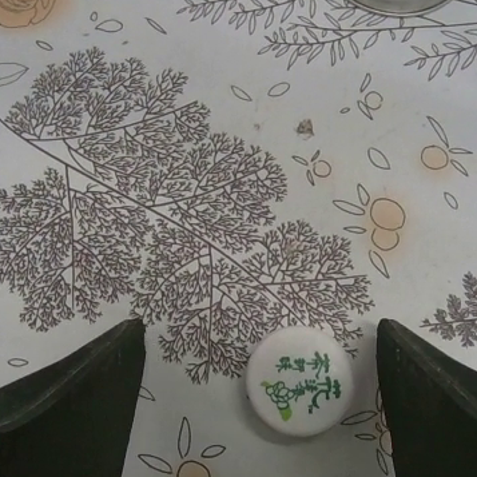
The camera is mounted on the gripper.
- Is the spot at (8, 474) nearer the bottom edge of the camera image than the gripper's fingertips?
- yes
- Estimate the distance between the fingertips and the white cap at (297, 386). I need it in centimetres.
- 2 centimetres
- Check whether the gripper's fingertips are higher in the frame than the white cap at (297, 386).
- yes
